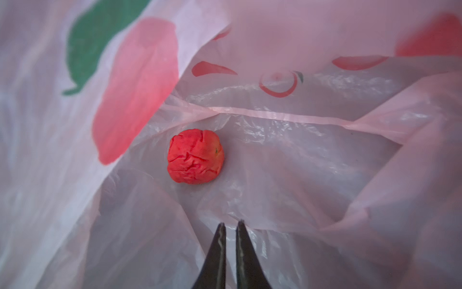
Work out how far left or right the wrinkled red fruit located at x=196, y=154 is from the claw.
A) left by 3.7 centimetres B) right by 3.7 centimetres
A)
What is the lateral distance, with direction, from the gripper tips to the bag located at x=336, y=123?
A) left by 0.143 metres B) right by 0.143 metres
B)
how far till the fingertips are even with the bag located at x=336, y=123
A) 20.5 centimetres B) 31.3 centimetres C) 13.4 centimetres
C)
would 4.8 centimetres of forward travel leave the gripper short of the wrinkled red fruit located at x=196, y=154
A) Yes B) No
A)
